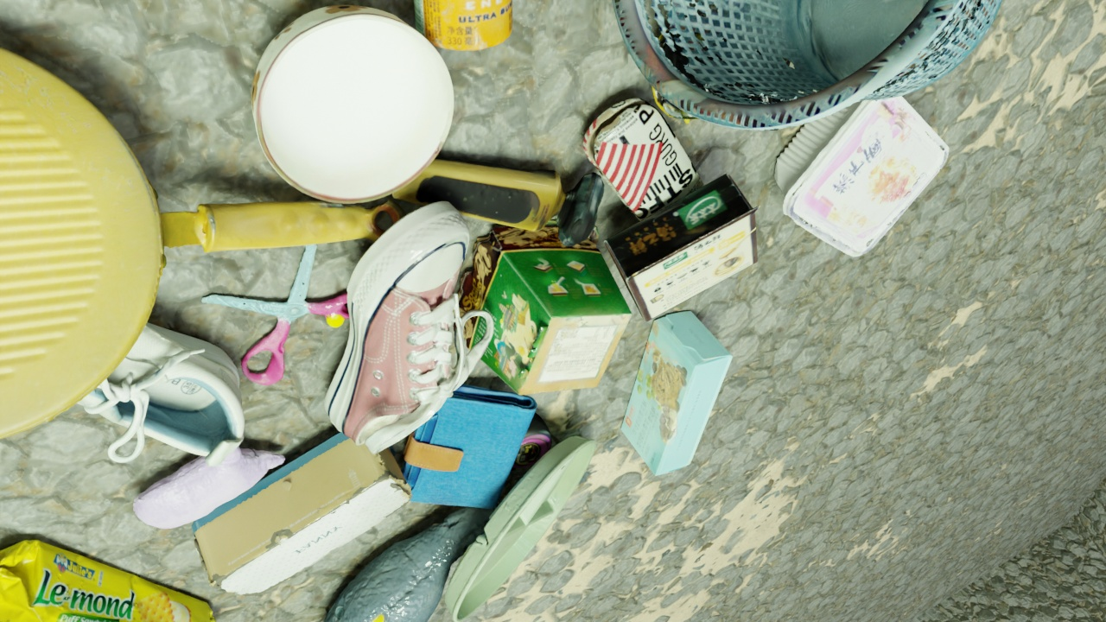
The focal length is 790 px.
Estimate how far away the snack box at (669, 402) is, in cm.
84.3
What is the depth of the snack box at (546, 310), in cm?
64.1
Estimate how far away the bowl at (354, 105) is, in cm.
46.3
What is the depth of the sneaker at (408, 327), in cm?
57.6
